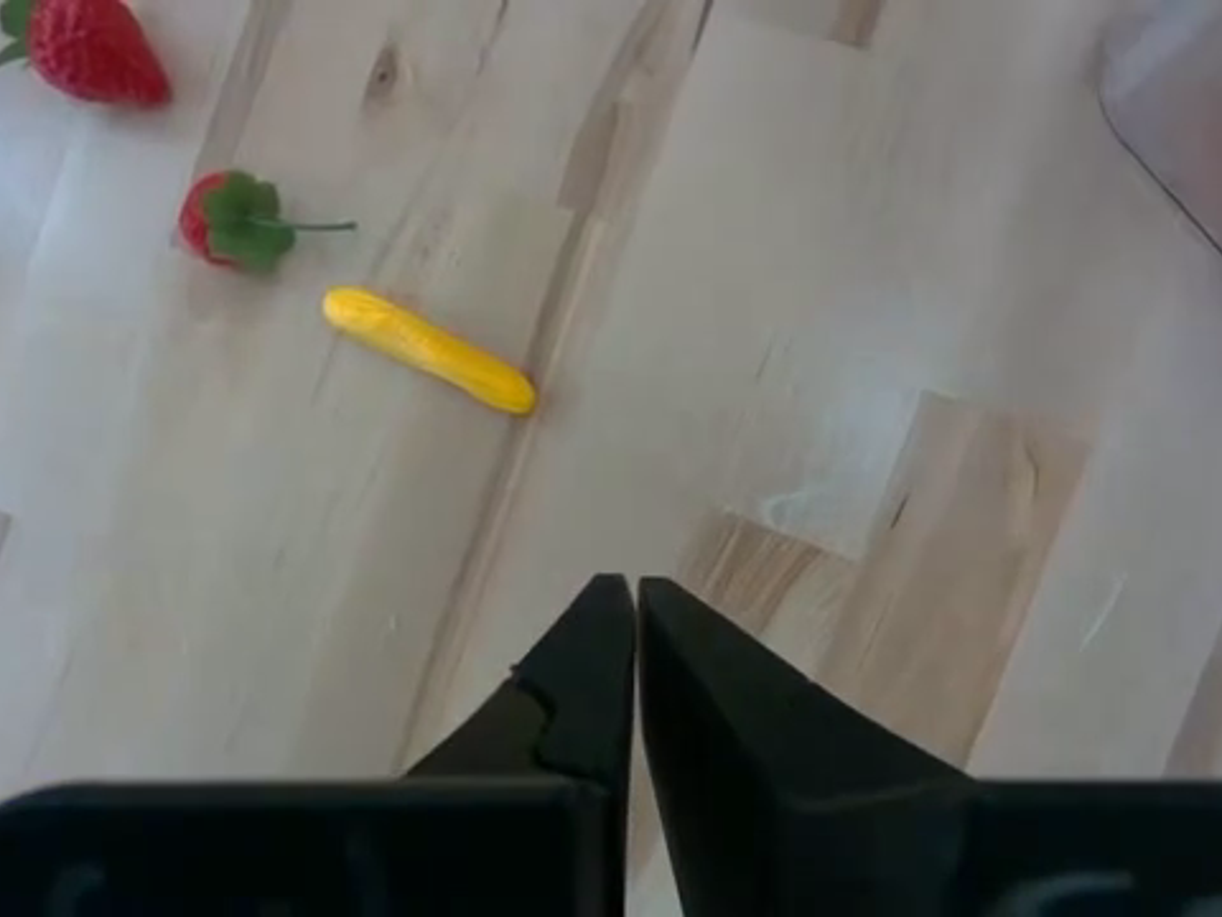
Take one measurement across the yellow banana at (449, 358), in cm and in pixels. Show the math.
Real size ≈ 6.7 cm
Edge pixels: (326, 295), (535, 402)
Size in pixels = √((535 - 326)² + (402 - 295)²) = 235 px
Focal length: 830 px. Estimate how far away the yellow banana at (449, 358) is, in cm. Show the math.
Distance from the camera = focal length · real size / size in pixels = 830 · 6.7 / 235 = 23.7 cm
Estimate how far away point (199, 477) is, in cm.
24.8
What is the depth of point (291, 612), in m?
0.243
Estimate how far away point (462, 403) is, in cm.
23.5
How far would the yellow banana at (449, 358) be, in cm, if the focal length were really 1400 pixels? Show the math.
Distance from the camera = focal length · real size / size in pixels = 1400 · 6.7 / 235 = 39.9 cm
